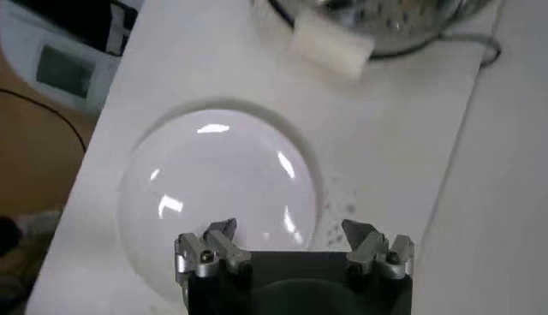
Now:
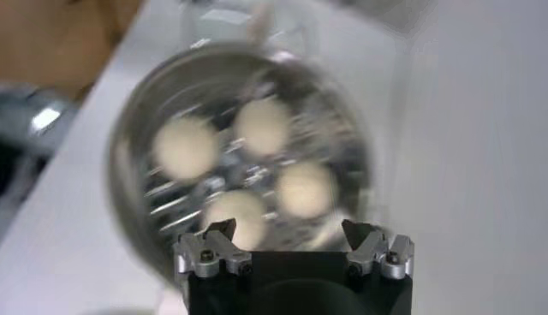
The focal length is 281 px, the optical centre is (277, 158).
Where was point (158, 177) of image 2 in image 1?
out of view
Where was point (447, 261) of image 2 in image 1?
out of view
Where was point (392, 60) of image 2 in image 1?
out of view
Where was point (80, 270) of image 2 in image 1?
[195, 63]
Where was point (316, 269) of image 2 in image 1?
on the gripper
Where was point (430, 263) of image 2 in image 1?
[537, 96]
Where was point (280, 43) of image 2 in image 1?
out of view
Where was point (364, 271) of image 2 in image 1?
on the gripper
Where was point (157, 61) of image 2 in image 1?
out of view
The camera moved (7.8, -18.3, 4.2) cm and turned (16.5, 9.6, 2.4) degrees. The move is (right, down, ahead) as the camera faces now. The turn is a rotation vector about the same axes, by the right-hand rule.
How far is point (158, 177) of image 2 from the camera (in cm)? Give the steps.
Match in image 1: out of view, so can't triangulate
Estimated depth ≈ 34.4 cm
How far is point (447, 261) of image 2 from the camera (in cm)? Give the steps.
Match in image 1: out of view, so can't triangulate
Estimated depth ≈ 57.6 cm
